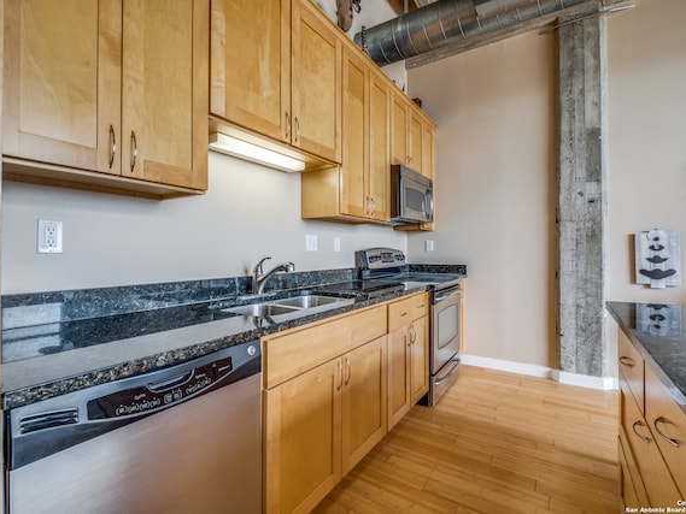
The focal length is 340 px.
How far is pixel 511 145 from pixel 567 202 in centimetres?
73

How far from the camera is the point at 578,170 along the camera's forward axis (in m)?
2.84

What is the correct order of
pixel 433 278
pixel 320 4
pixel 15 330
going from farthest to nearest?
pixel 433 278
pixel 320 4
pixel 15 330

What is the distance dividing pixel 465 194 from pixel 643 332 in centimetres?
252

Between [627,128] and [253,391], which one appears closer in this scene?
[253,391]

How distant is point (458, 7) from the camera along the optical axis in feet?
8.31

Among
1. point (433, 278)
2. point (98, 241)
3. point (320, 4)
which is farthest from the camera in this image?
point (433, 278)

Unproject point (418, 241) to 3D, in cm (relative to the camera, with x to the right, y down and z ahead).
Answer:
(81, -17, 367)

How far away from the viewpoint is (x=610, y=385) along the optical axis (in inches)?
110

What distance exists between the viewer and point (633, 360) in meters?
1.17

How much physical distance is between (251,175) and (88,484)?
1520mm

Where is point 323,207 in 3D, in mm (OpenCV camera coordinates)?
(-123, -313, 2182)

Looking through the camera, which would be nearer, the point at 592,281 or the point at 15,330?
the point at 15,330

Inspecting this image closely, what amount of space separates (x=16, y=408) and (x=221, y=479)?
1.92 ft

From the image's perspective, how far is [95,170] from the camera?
3.30 feet

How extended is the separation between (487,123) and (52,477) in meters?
3.69

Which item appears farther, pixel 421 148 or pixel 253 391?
pixel 421 148

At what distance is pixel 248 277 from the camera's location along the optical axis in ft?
6.14

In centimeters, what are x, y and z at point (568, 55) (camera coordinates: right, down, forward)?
(188, -168, 287)

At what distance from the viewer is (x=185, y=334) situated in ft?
3.29

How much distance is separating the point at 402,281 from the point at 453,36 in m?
1.94

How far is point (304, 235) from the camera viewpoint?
2.32 m

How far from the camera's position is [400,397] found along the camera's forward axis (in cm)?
210
